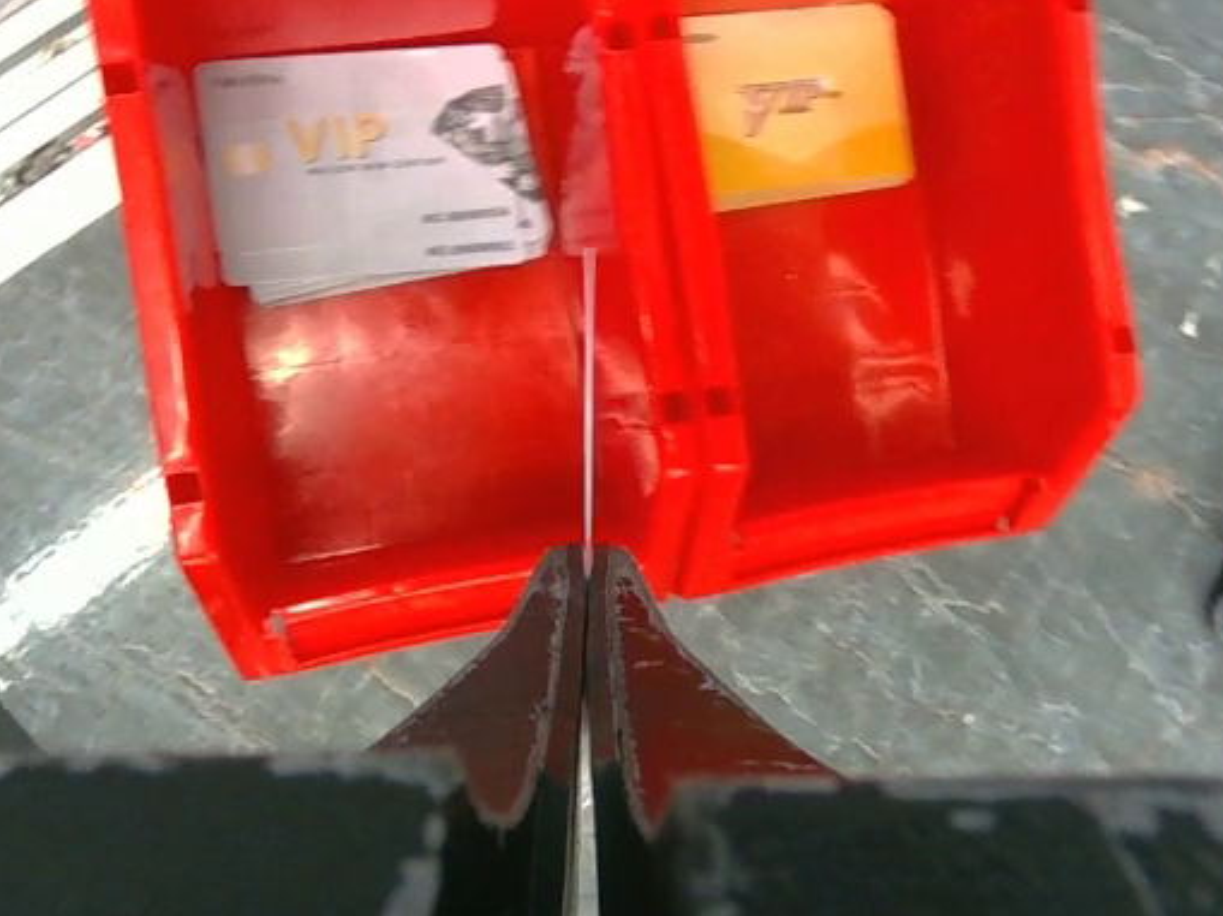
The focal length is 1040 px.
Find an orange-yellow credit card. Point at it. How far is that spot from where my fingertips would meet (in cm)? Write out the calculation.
Where the fingertips would meet: at (589, 573), depth ≈ 14.9 cm
Orange-yellow credit card: at (794, 68), depth ≈ 31.4 cm
Ahead = object depth - fingertip depth = 31.4 - 14.9 = 16.5 cm
Right of the fingertips ≈ 6.0 cm
Down from the fingertips ≈ -13.2 cm
Straight-line distance = √(ahead² + right² + down²) = √(16.5² + 6.0² + (-13.2)²) = 22.0 cm
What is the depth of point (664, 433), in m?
0.246
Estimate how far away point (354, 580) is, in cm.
27.8
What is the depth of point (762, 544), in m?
0.284
